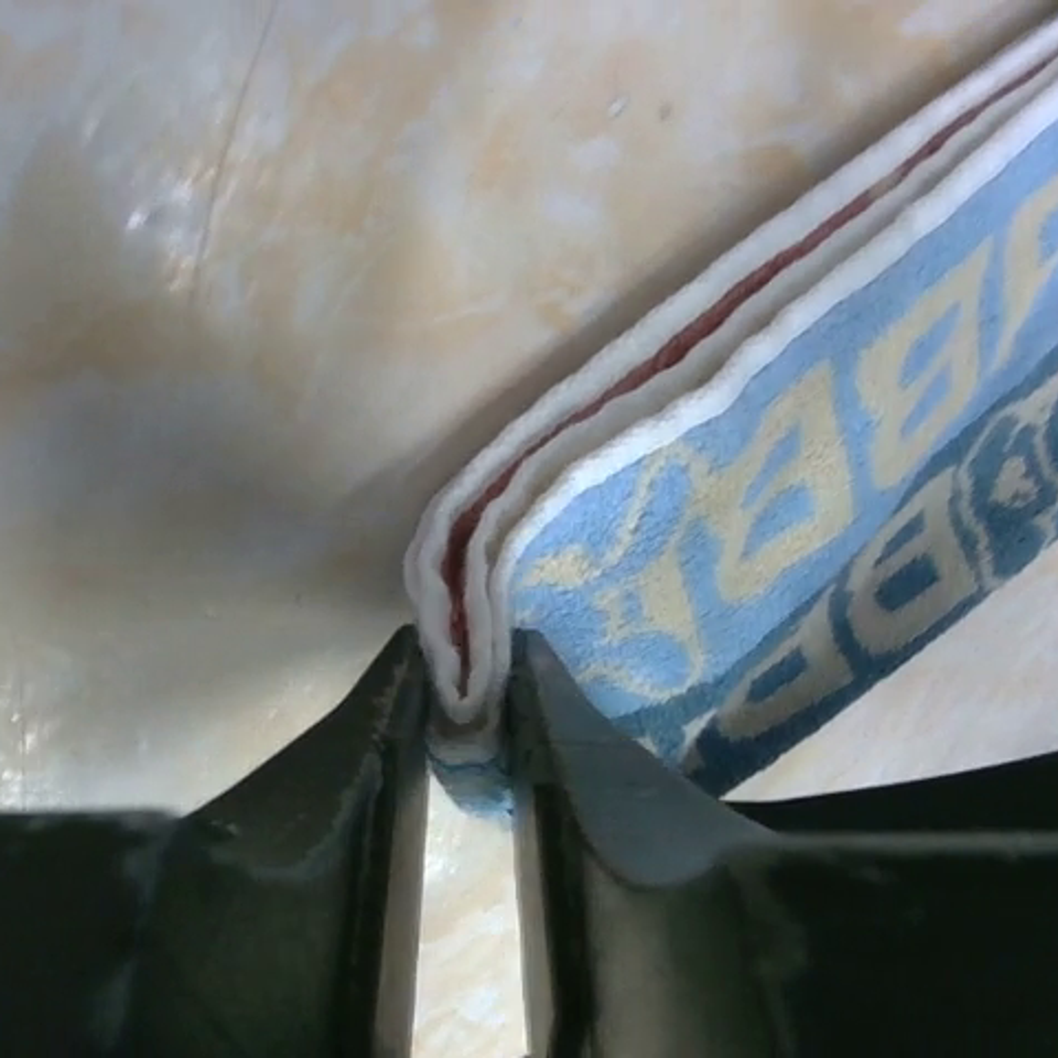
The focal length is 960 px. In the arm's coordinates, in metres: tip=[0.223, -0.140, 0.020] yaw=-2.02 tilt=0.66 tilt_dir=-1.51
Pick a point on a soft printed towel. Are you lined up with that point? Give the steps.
Soft printed towel: pixel (752, 505)
Spot straight below the gripper: (424, 611)
Offset right in the picture ≈ 0.058 m
Offset up in the picture ≈ 0.009 m
Picture right, in the arm's axes = (cos(yaw), sin(yaw)) = (cos(-2.02), sin(-2.02)) = (-0.434, -0.901)
Picture up, in the arm's axes = (-sin(yaw), cos(yaw)) = (0.901, -0.434)
Move = offset right · picture right + offset up · picture up = 0.058 · (-0.434, -0.901) + 0.009 · (0.901, -0.434) = (-0.017, -0.056) m
Goal = tip + move = (0.223, -0.140) + (-0.017, -0.056) = (0.206, -0.196) m
Distance to move = √((-0.017)² + (-0.056)²) = 0.059 m
Lined up (within 0.02 m)? 0.059 ≥ 0.02, so no
